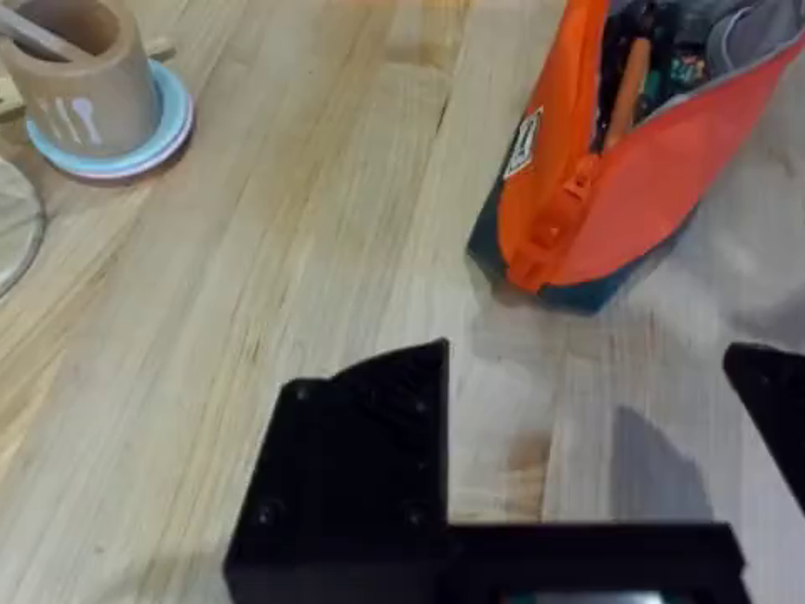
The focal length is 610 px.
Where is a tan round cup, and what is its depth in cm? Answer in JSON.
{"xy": [89, 98], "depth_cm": 27.7}
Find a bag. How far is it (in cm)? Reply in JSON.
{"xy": [587, 203], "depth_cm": 25.0}
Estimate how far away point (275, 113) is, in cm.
35.0
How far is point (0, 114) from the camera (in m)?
0.33
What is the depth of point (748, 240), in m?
0.34
